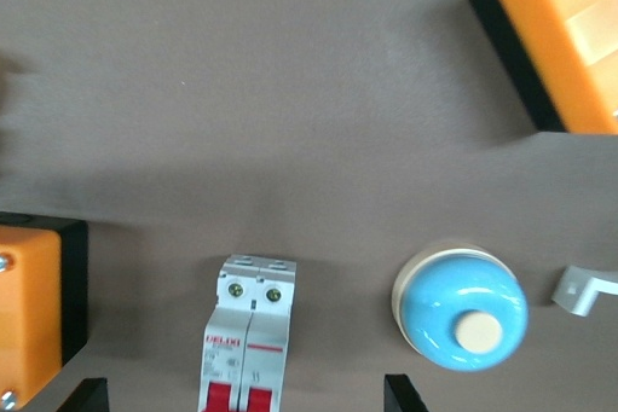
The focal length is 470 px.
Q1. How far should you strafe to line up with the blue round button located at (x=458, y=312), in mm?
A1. right: 95

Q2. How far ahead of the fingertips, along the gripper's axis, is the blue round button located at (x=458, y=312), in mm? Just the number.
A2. 52

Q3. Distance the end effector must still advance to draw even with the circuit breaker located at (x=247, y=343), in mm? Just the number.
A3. 34

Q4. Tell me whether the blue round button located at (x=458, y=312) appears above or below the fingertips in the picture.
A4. above

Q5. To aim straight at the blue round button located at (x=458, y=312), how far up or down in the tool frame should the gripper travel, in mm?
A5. up: 8

